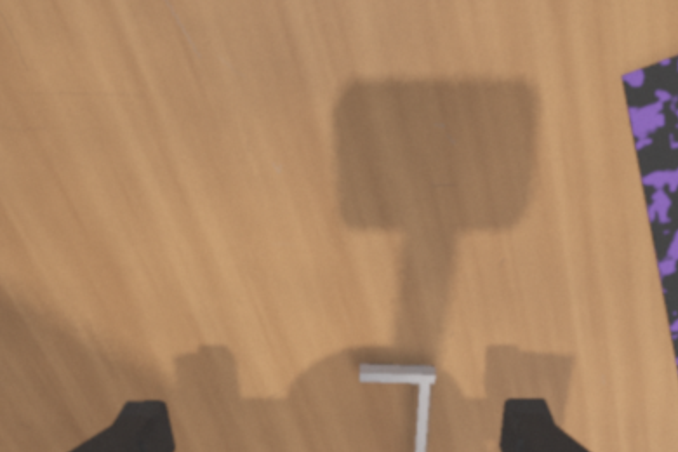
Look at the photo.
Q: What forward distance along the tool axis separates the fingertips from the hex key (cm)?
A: Approximately 3.7cm
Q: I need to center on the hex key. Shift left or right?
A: Right
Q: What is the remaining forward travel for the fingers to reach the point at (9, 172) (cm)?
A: Approximately 4.7cm
